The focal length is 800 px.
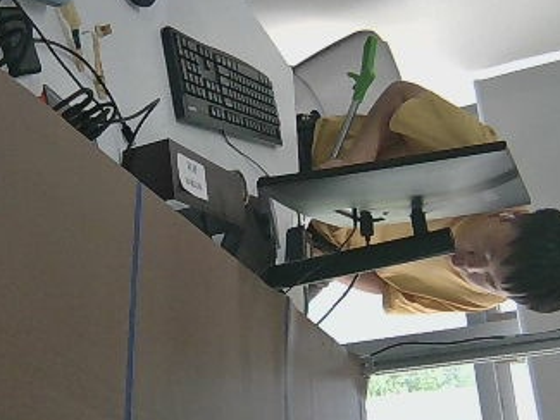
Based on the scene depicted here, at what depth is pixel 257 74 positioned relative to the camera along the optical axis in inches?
60.18

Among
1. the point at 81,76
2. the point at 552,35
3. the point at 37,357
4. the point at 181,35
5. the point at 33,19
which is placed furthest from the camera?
the point at 552,35

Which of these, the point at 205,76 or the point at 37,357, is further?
the point at 205,76

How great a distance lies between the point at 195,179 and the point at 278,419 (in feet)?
1.100

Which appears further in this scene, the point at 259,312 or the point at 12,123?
the point at 259,312

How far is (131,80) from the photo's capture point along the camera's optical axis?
108.5cm

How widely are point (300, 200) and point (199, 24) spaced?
0.401 m

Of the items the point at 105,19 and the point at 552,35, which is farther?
the point at 552,35

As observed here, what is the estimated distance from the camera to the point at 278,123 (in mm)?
1590

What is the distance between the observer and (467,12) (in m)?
2.653

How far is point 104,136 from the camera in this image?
982mm

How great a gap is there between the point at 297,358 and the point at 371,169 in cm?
31.6

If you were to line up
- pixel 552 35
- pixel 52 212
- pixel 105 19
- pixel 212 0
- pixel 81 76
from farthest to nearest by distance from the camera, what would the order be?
pixel 552 35 → pixel 212 0 → pixel 105 19 → pixel 81 76 → pixel 52 212

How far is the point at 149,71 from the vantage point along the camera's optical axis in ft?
3.734

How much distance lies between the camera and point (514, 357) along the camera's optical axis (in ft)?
4.542

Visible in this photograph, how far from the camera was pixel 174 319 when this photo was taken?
33.05 inches

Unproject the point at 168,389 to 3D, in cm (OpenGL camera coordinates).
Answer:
(-11.3, -18.2, -79.7)

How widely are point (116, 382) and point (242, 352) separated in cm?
29.4

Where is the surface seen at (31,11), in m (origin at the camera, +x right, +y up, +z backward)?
(-0.278, 0.224, -0.886)

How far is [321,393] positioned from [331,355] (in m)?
0.106

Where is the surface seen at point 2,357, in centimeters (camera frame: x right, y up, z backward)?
(-20.5, -10.9, -57.5)

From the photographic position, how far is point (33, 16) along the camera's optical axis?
0.889 metres

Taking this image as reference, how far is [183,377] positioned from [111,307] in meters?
0.147
